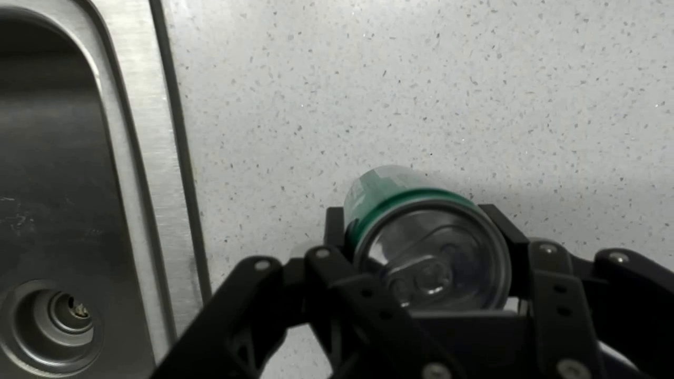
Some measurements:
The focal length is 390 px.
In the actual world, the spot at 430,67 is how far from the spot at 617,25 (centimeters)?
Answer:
Around 11.6 cm
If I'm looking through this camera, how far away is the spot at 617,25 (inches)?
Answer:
Around 9.3 in
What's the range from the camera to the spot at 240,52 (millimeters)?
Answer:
Around 233 mm
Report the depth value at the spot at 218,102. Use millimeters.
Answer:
Around 239 mm
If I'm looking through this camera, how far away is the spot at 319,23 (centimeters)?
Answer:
Around 23.1 cm
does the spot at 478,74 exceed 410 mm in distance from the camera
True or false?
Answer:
False
